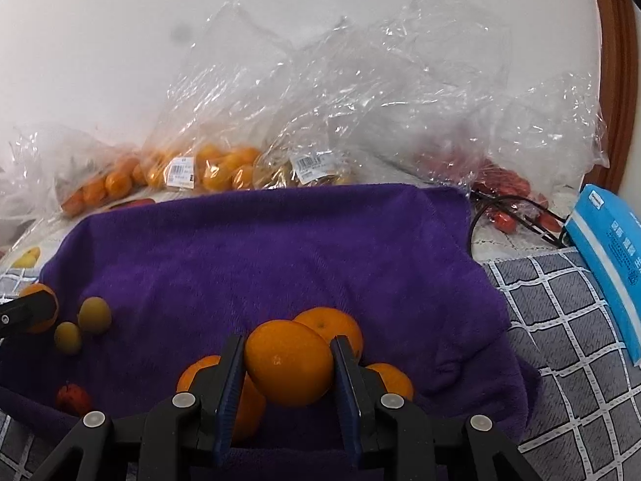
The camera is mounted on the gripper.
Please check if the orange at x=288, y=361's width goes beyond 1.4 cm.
Yes.
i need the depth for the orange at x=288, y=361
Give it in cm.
9.8 cm, roughly.
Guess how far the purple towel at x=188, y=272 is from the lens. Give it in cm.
The depth is 22.9 cm.
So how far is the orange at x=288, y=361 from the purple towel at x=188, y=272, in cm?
That's roughly 15.6 cm.
